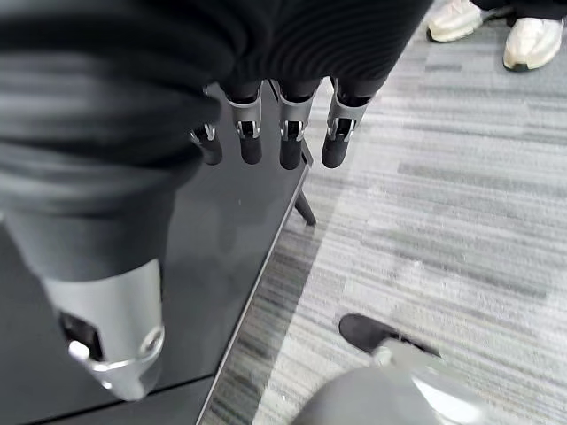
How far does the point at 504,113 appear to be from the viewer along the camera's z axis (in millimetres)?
613

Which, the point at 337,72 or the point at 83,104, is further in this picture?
the point at 337,72

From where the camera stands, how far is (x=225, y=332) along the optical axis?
0.40 meters

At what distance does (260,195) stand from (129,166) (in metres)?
0.33

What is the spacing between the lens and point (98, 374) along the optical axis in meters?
0.07

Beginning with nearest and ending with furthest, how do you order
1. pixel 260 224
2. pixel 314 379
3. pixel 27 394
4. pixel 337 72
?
pixel 337 72, pixel 27 394, pixel 260 224, pixel 314 379

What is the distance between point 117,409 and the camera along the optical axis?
26.3 cm

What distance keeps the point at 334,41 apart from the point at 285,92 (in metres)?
0.07

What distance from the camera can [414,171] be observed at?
642mm

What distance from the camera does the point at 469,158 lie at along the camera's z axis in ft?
1.99

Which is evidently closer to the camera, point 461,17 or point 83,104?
point 83,104

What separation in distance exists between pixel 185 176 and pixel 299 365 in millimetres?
607

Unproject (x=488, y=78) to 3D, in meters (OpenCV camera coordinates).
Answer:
(0.518, -0.353, 0.654)

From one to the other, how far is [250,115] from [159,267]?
110 millimetres

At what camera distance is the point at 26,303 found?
173 mm

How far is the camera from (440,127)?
25.79 inches

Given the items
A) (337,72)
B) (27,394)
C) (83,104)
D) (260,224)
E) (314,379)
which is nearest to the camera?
(83,104)

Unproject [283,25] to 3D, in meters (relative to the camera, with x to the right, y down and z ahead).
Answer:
(0.003, -0.045, 0.062)

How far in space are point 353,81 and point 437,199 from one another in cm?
60.8

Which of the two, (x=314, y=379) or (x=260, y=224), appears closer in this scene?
(x=260, y=224)

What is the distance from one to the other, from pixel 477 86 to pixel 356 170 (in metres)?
0.34

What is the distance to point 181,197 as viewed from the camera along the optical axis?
25.5 cm

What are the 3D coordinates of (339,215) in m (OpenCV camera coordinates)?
(0.168, -0.027, 0.669)
